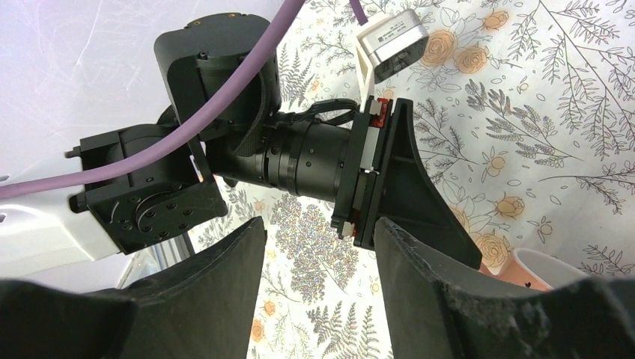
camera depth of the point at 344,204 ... 20.7 centimetres
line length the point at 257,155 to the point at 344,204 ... 7.2 centimetres
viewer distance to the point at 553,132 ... 25.2 centimetres
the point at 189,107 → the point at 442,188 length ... 22.6 centimetres
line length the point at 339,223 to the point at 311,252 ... 19.5 centimetres
